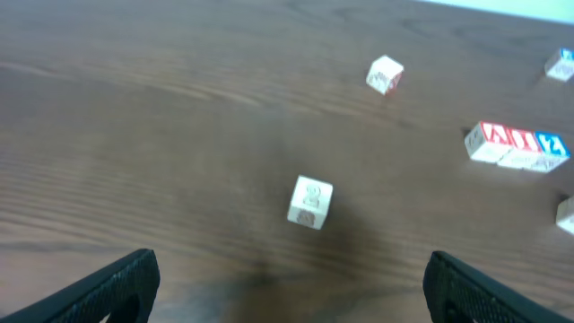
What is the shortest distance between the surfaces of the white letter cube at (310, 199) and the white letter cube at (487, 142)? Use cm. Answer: Approx. 17.9 centimetres
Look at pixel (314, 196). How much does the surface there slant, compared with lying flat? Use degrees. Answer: Approx. 2 degrees
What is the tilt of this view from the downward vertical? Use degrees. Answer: Approx. 36 degrees
